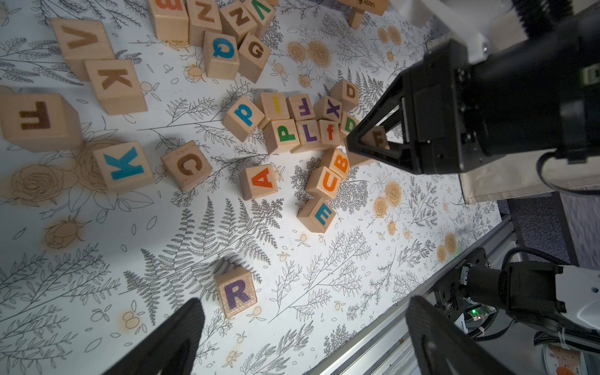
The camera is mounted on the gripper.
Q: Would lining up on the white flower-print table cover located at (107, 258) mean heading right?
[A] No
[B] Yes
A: A
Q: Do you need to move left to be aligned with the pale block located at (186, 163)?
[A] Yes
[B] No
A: A
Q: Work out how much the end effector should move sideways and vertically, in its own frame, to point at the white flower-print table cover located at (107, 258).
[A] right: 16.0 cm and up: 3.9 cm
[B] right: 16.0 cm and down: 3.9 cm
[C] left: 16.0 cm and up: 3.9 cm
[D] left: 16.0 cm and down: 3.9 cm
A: D
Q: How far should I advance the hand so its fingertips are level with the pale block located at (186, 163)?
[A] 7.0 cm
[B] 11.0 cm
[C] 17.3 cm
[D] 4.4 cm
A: B
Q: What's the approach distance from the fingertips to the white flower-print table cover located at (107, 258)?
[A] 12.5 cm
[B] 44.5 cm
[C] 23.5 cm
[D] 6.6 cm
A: D
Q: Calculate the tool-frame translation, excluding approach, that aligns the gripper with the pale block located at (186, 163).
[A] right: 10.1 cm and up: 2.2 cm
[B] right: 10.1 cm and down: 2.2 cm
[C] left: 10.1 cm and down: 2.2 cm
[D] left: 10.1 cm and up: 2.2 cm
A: D
